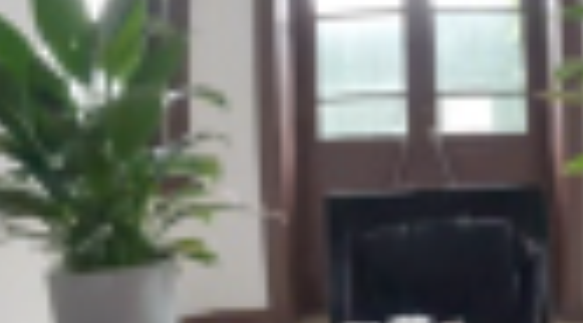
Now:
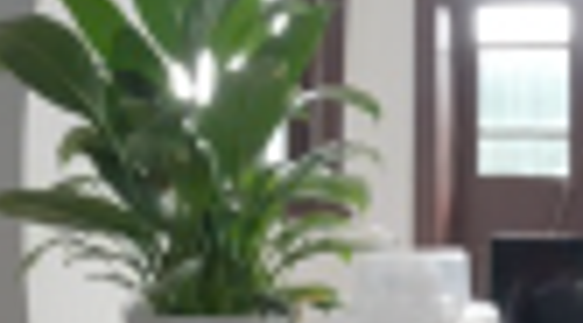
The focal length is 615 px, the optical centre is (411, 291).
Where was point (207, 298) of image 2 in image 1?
[110, 256]
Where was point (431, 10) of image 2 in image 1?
out of view
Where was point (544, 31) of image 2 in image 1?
out of view
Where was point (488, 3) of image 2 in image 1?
out of view
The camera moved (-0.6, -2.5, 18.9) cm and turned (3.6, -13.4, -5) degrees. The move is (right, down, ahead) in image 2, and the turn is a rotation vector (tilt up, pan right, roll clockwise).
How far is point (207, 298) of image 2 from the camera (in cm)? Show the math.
Match in image 1: (110, 256)
Lens distortion: too large to triangulate
Depth by eye ~ 50.3 cm
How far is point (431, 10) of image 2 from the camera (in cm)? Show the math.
Match in image 1: out of view, so can't triangulate
Depth by eye ~ 316.1 cm
